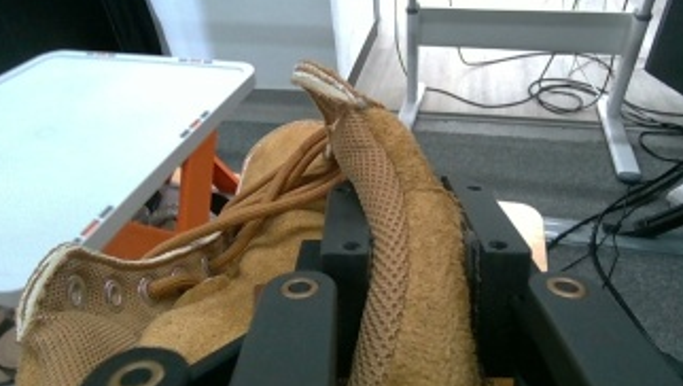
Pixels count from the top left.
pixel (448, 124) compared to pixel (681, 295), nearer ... pixel (681, 295)
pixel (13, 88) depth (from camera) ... 0.42 meters
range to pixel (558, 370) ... 0.06 meters
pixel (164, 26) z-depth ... 1.83 meters
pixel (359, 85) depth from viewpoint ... 1.99 meters
